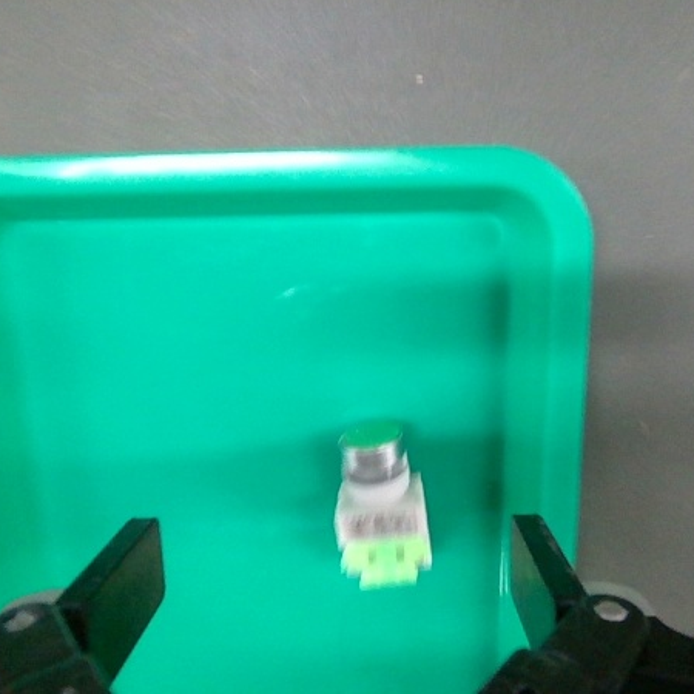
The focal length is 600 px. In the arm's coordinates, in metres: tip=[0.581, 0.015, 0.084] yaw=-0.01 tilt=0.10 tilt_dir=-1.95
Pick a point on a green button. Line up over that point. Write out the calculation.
Green button: pixel (380, 503)
Where the gripper would land: (357, 449)
Error right in the image ≈ 0.009 m
Error up in the image ≈ -0.022 m
Image right, in the arm's axes = (cos(yaw), sin(yaw)) = (cos(-0.01), sin(-0.01)) = (1.000, -0.010)
Image up, in the arm's axes = (-sin(yaw), cos(yaw)) = (0.010, 1.000)
Move = error right * image right + error up * image up = 0.009 * (1.000, -0.010) + (-0.022) * (0.010, 1.000) = (0.009, -0.022) m
Goal = tip + move = (0.581, 0.015) + (0.009, -0.022) = (0.590, -0.007) m
Distance to move = sqrt(0.009^2 + (-0.022)^2) = 0.024 m
Lined up already (within 0.02 m)? 0.024 >= 0.02, so no
